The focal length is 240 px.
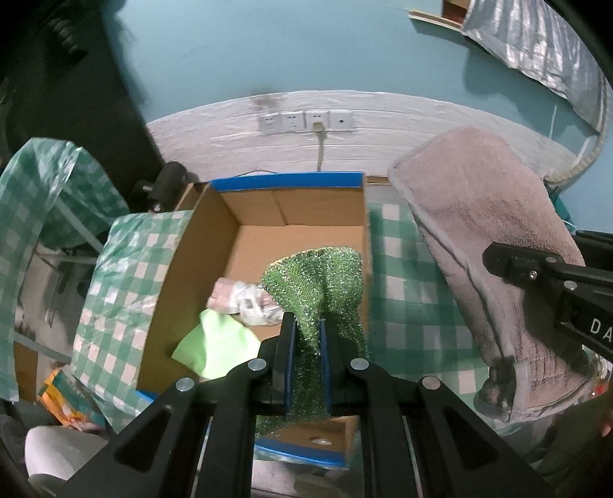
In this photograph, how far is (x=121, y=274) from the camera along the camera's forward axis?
1.259ft

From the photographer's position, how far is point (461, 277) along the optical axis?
0.122 meters

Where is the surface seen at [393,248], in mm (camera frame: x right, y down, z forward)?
(138, -14, 347)

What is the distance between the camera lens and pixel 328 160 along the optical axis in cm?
87.9

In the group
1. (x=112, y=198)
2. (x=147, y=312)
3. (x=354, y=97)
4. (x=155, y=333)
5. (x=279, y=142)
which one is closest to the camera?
(x=155, y=333)

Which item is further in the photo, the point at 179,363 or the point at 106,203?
the point at 106,203

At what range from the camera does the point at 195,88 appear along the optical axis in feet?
1.977

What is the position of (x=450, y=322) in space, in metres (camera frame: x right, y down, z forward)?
(0.216, 0.095, 0.291)

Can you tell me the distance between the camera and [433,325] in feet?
0.953

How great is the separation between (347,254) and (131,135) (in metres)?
0.992

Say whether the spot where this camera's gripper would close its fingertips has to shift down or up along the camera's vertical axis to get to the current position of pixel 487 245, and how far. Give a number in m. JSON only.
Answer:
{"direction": "up", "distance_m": 0.042}

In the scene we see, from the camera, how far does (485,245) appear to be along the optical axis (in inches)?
4.46

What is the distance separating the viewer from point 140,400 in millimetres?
254

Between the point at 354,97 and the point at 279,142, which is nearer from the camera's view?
the point at 354,97

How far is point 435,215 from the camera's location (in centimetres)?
14.0

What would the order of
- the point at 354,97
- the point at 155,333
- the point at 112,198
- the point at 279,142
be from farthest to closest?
the point at 279,142, the point at 354,97, the point at 112,198, the point at 155,333

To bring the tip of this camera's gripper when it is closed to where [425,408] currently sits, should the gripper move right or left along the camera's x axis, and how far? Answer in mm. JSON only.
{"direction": "right", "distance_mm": 36}

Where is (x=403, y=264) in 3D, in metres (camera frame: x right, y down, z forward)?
(0.149, 0.010, 0.335)

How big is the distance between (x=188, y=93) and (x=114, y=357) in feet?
2.766

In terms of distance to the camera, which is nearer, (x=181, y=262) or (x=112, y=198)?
(x=181, y=262)

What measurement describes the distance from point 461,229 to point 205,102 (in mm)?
888

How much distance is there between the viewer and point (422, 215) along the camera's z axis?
14.7cm

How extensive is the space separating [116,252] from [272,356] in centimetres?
51.5

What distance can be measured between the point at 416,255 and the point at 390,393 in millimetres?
325

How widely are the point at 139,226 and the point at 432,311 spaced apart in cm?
58.7

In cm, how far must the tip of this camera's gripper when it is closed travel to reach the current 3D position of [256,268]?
24.1

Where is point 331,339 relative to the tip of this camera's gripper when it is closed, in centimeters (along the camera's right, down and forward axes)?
(1.1, -0.1, -3.7)
